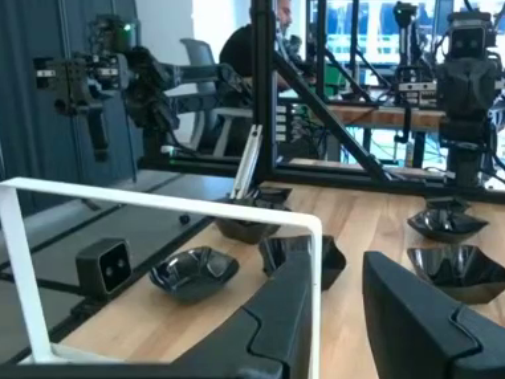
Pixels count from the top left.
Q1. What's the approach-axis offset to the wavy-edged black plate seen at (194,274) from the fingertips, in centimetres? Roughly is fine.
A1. 28 centimetres.

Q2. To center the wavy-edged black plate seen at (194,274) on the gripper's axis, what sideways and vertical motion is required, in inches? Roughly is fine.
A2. 5 inches to the left / 7 inches down.

